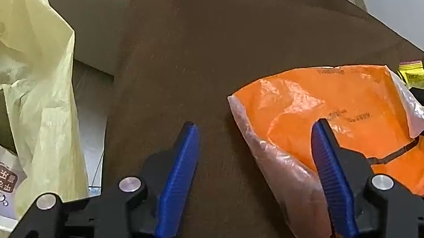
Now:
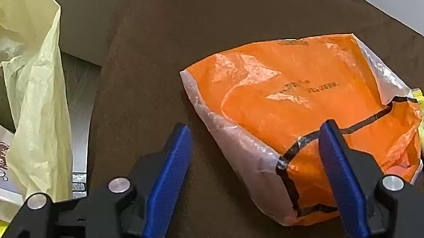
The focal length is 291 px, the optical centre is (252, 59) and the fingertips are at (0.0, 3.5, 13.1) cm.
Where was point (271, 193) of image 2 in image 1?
[314, 222]
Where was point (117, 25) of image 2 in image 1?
[132, 43]
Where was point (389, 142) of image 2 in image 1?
[418, 174]
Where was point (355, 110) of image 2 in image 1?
[387, 142]
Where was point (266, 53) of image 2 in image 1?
[307, 80]
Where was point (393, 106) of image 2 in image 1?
[420, 139]
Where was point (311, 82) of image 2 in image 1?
[347, 112]
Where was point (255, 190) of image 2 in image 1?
[297, 218]
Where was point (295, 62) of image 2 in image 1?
[332, 91]
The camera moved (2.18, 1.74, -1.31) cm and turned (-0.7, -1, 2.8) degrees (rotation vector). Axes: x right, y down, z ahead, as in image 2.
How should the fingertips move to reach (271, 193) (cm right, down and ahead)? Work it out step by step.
Same point in image 1: (314, 222)
Lens distortion: too large to triangulate
Depth by eye ≈ 13.1 cm
Right of the camera ≈ 0.9 cm
Down from the camera ≈ 6.6 cm
From the fingertips = (right, down, depth) − fingertips = (0.9, 6.6, 13.1) − (0.0, 3.5, 13.1) = (0.9, 3.1, 0.0) cm
Between the fingers? no
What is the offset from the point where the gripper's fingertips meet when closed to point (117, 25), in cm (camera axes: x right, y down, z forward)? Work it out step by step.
Same point in image 1: (132, 43)
Lens distortion: too large to triangulate
Depth by eye ≈ 18.3 cm
Right of the camera ≈ -9.3 cm
Down from the camera ≈ -2.3 cm
From the fingertips = (right, down, depth) − fingertips = (-9.3, -2.3, 18.3) − (0.0, 3.5, 13.1) = (-9.3, -5.8, 5.2) cm
Between the fingers? no
